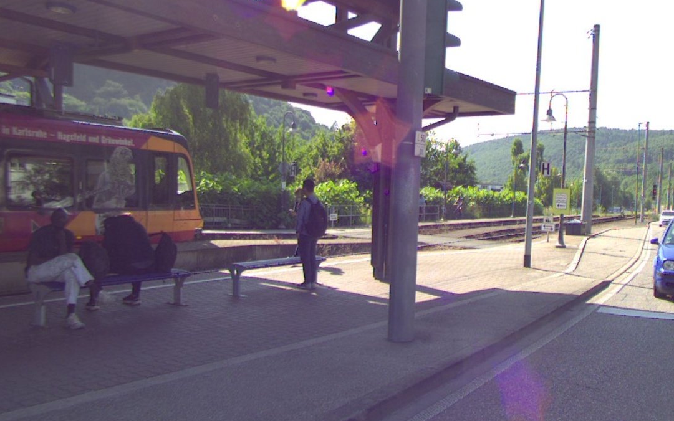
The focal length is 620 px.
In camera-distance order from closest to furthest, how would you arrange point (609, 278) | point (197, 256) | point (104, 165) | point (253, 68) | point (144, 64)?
point (144, 64) → point (253, 68) → point (609, 278) → point (197, 256) → point (104, 165)

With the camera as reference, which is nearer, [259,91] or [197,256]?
[259,91]

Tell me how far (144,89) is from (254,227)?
20.5 metres

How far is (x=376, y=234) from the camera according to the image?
26.9 metres

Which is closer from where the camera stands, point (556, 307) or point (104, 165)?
point (556, 307)

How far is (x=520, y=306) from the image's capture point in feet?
27.5

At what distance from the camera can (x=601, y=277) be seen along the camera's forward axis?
11897 mm

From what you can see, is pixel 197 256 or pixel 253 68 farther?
pixel 197 256

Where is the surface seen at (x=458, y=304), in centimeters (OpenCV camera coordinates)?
(174, 130, 869)

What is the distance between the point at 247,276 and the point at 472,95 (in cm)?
491

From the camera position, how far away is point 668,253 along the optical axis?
10.0 metres

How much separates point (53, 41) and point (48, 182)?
456 inches

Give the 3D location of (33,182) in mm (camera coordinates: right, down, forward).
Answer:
(-7839, -707, 17019)

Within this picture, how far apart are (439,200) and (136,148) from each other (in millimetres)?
30757

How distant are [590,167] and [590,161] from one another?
30 centimetres

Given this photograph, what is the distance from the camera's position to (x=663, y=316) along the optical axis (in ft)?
27.2

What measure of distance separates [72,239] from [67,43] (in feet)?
6.75

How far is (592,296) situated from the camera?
10035 millimetres

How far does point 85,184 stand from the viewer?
1810cm

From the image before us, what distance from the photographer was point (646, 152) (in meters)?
62.0

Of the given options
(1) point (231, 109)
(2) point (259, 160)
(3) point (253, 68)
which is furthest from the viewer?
(2) point (259, 160)

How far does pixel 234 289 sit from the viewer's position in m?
9.27

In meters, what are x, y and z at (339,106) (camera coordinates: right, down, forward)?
(0.08, -1.95, 12.21)
